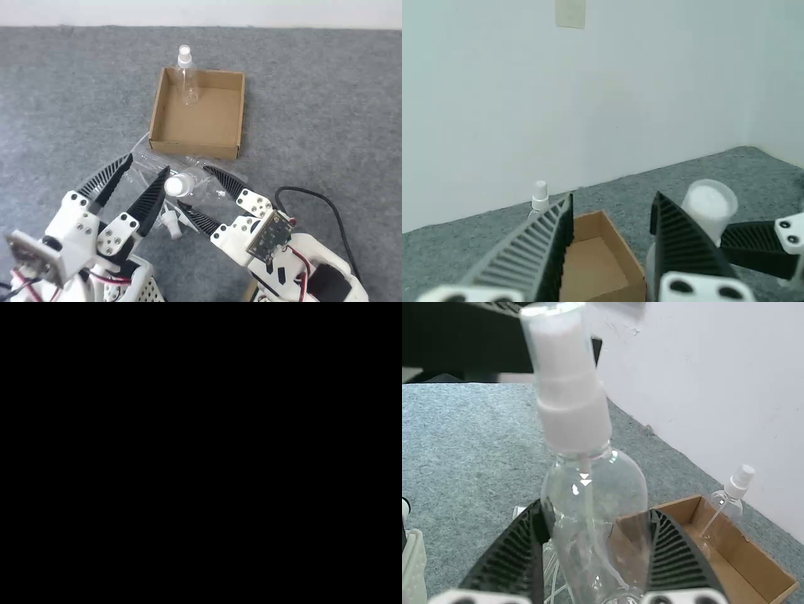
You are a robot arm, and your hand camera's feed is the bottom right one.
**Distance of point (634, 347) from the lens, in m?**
around 0.656 meters

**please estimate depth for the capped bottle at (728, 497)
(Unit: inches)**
around 13.2 inches

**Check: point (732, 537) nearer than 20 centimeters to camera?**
no

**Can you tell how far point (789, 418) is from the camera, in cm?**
around 45.0 centimeters

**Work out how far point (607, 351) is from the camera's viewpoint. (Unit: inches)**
around 28.9 inches

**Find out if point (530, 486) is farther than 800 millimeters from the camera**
no

